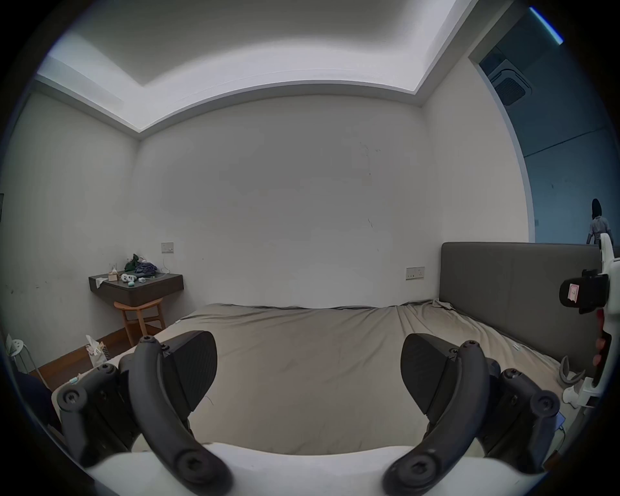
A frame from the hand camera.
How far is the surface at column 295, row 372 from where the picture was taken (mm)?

Approximately 620 millimetres.

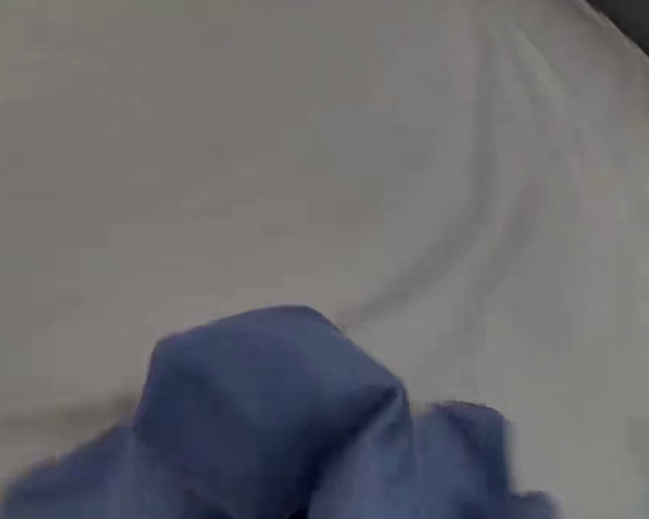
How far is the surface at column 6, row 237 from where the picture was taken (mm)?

Approximately 228 millimetres.

